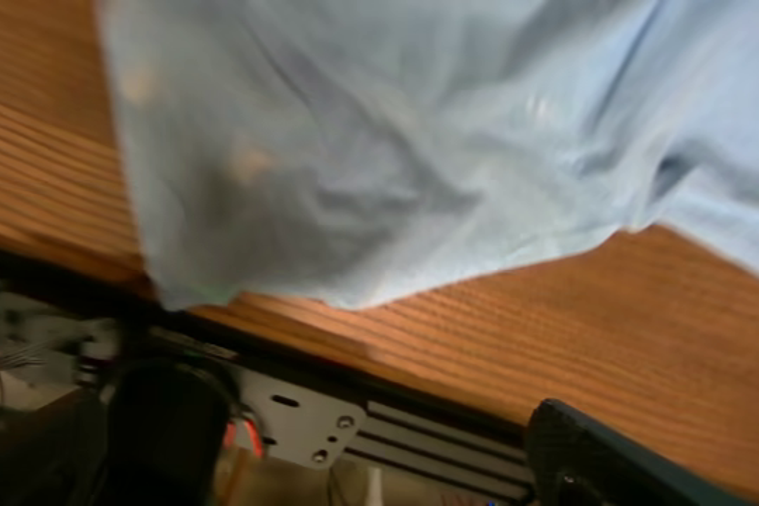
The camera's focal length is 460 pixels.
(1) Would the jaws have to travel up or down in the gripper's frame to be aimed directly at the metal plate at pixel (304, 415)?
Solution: down
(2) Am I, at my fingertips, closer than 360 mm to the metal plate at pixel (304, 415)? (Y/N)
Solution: Y
